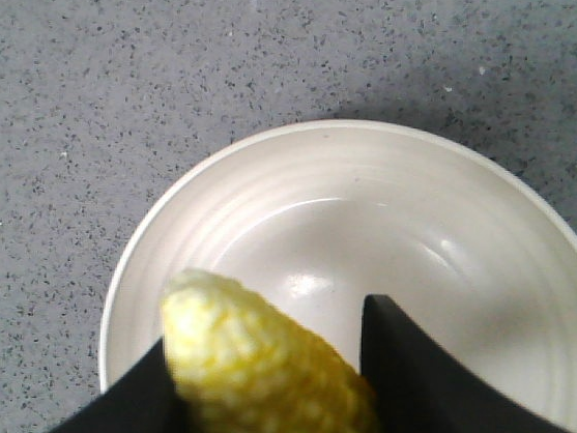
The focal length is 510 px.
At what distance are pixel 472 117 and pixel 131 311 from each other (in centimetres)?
17.6

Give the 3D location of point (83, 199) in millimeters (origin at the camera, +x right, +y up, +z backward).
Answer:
(-111, 9, -279)

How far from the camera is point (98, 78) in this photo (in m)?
0.284

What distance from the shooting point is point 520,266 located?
197 mm

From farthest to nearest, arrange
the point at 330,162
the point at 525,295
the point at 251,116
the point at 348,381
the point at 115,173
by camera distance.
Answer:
the point at 115,173 → the point at 251,116 → the point at 330,162 → the point at 525,295 → the point at 348,381

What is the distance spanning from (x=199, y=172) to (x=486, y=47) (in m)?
0.139

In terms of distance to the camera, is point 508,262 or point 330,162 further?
point 330,162

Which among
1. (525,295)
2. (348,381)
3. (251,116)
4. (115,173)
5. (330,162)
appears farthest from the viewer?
(115,173)

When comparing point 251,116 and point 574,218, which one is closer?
point 574,218

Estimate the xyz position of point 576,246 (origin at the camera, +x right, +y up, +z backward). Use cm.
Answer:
(10.2, -1.0, -18.4)

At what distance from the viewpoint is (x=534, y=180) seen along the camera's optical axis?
0.218 metres

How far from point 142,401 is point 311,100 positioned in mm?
191

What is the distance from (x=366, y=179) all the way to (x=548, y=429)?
155 millimetres

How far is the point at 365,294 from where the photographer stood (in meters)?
0.226

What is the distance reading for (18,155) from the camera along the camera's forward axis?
29.4cm

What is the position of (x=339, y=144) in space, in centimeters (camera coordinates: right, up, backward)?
(2.2, 3.0, -21.5)

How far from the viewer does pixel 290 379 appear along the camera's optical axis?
0.088 meters

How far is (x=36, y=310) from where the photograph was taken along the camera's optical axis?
28.1cm

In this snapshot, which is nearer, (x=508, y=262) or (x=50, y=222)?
(x=508, y=262)

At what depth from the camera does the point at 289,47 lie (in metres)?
0.252

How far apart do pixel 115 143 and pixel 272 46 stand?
99 millimetres

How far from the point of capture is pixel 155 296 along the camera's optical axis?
0.239 metres

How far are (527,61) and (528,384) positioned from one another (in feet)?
0.440
